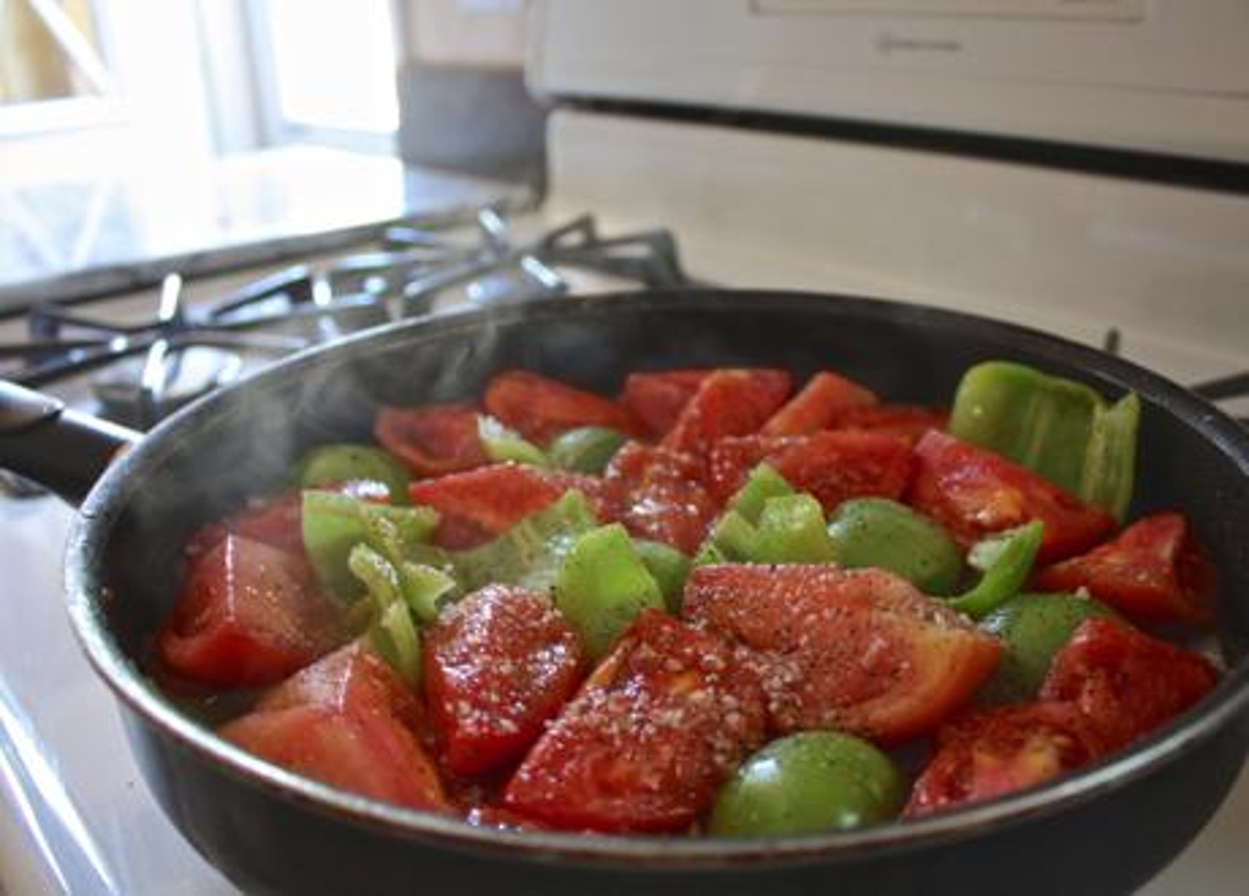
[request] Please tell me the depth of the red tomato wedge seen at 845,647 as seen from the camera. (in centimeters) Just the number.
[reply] 39.7
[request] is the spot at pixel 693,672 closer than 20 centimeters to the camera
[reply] no
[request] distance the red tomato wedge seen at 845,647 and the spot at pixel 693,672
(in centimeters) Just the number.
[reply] 3.2
